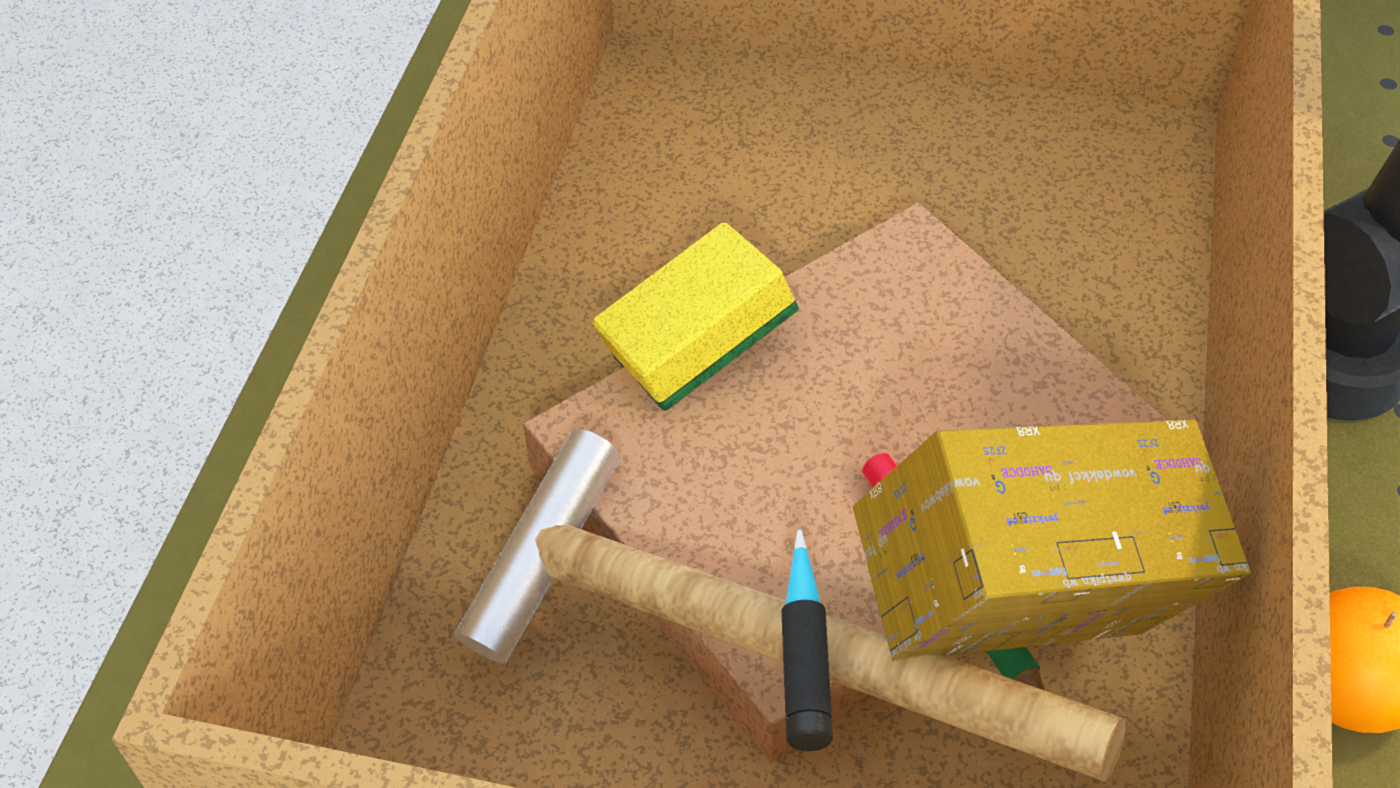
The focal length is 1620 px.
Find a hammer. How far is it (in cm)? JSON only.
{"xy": [757, 623], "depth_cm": 67.0}
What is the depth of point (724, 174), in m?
0.945
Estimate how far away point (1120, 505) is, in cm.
62.0
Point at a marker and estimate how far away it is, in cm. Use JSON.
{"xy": [805, 658], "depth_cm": 63.3}
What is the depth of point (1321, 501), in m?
0.598
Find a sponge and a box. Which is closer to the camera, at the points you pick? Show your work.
Sponge: pixel (696, 315), depth ≈ 77.9 cm
Box: pixel (1045, 536), depth ≈ 60.0 cm
Comparison: 60.0 < 77.9
Answer: box
